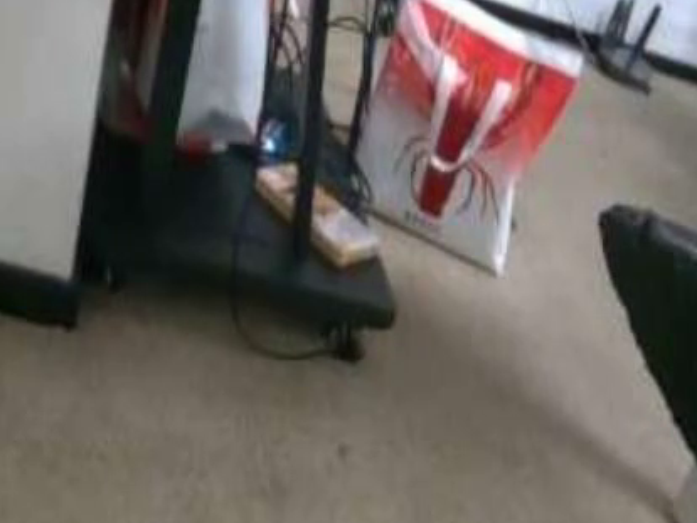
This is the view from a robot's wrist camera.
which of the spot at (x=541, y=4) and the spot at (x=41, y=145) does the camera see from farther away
the spot at (x=541, y=4)
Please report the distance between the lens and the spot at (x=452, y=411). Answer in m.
1.09 m
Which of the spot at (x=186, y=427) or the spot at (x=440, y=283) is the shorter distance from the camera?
the spot at (x=186, y=427)
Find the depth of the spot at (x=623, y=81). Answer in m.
2.94 m
